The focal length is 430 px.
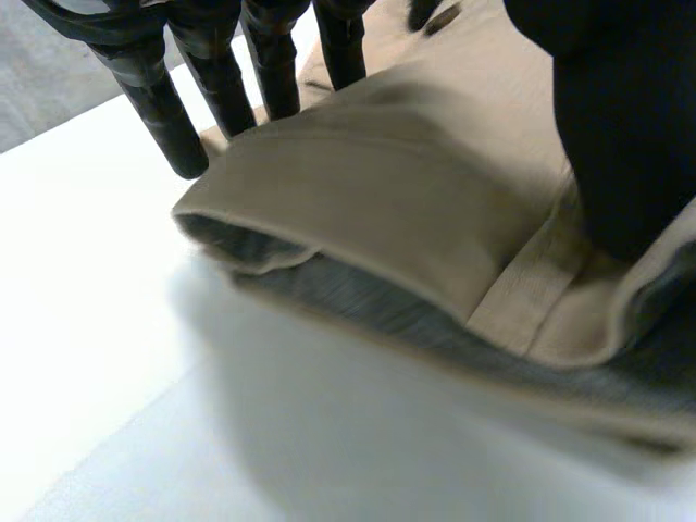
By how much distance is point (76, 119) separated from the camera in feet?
1.658

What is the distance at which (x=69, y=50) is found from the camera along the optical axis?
0.519 meters

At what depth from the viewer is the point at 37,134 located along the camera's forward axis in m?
0.522
